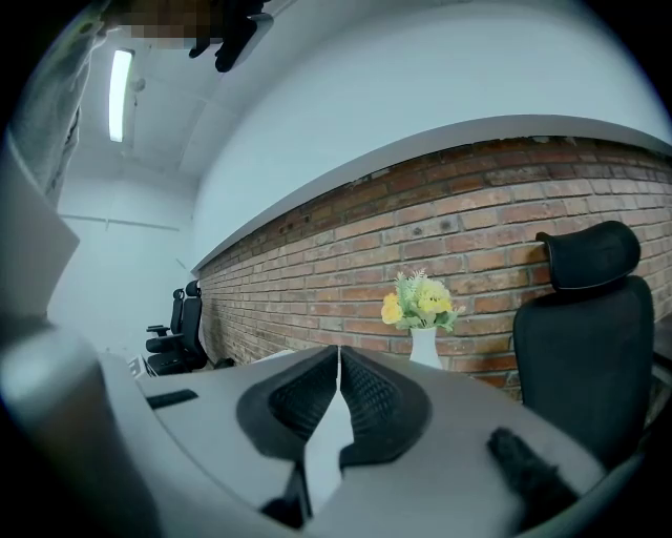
Distance, the surface at (309, 176) to the surface at (344, 269)?
=> 14.7 in.
Distance, the surface at (399, 366) to the surface at (338, 124)?
=> 27.7 in.
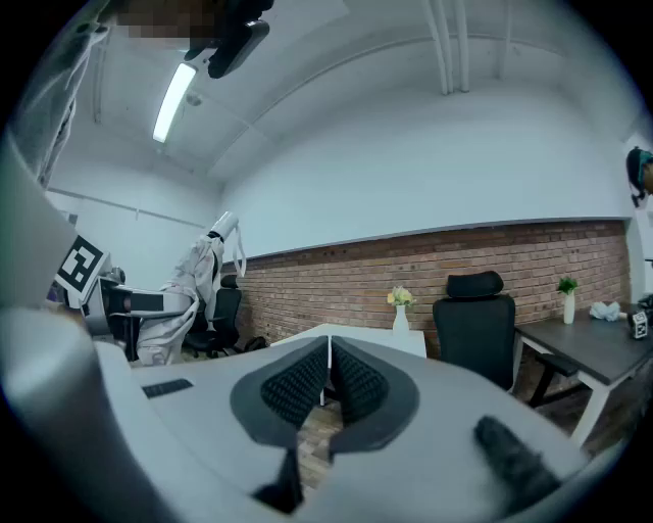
Distance, the surface at (283, 210) to the surface at (253, 161)?
=> 60.3 in.
Distance, the surface at (378, 210) to the surface at (391, 308)?
=> 28.9 in.
